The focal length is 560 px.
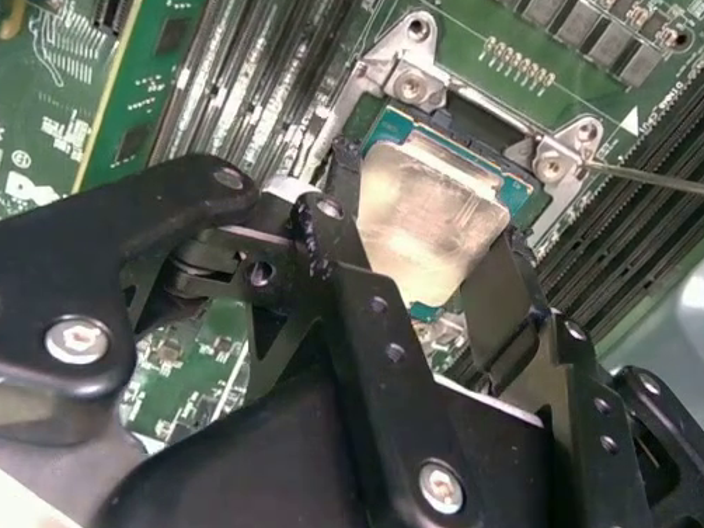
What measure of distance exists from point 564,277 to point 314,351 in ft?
0.380

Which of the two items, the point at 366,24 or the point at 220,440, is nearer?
the point at 220,440

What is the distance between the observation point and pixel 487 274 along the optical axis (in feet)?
0.480

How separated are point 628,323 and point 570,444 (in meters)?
0.126

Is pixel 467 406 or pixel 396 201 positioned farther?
pixel 396 201

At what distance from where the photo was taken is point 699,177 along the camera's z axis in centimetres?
15.7

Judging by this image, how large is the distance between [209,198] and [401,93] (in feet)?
0.221

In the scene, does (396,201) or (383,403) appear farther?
(396,201)

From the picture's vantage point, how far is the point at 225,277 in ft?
0.348

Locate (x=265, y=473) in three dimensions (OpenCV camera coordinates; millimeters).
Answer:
(-9, 23, 62)

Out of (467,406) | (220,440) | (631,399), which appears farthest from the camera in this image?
(631,399)

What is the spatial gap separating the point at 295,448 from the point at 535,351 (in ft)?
0.220

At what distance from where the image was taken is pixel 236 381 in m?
0.214

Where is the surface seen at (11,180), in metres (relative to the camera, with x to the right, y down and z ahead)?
(-0.101, -0.025, 0.170)

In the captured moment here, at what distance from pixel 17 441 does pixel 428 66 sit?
4.71 inches

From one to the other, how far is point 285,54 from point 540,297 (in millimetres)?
89

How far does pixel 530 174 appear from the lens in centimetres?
15.8

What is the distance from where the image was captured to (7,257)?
0.222 ft

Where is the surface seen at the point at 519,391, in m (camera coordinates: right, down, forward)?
(0.034, 0.025, 0.110)

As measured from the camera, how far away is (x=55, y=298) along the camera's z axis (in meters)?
0.066

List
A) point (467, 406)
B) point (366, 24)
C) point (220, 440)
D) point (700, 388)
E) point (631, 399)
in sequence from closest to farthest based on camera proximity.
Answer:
1. point (220, 440)
2. point (467, 406)
3. point (631, 399)
4. point (366, 24)
5. point (700, 388)

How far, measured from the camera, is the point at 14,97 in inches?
6.13

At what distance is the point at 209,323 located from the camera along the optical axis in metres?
0.198
